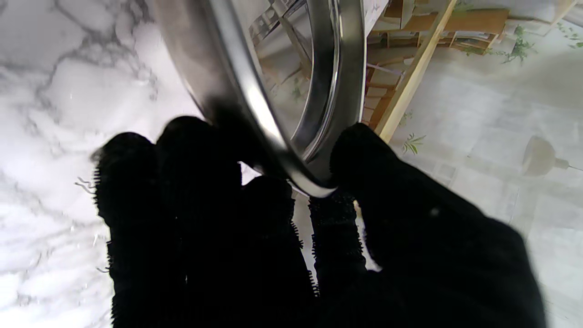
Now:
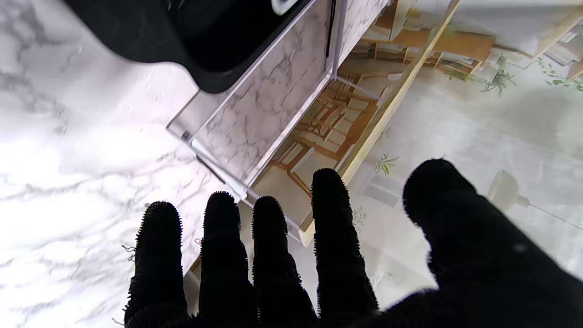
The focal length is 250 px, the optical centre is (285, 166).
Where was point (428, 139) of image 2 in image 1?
[452, 115]
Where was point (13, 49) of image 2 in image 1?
[129, 25]
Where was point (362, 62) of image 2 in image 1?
[375, 52]
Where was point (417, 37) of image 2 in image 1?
[428, 21]
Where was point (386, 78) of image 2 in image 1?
[402, 63]
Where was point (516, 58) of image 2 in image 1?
[534, 27]
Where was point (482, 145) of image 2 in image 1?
[509, 114]
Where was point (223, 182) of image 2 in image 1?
hidden
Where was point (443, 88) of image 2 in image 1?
[462, 65]
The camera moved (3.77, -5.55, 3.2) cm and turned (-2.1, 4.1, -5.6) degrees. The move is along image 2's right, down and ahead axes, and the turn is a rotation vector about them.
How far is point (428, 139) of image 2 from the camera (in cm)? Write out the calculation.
In image 1: (452, 115)
Lens distortion: small
With the camera's turn undone = (452, 115) rotated by (2.1, -4.1, 5.6) degrees = (433, 123)
Parallax in y = 123 - 139 = -16 px
Pixels from centre = 123 - 166 = -43 px
Depth = (focal length * move down - pixels from centre * move ahead) / parallax = (250 * (-5.55) - (-43) * 3.2) / (-16) = (-1387.5 - (-137.6)) / (-16) = -1249.9 / (-16) = 78.1 cm
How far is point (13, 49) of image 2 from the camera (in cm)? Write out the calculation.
In image 1: (129, 25)
Lens distortion: too large to triangulate
Depth by eye ~ 13.7 cm
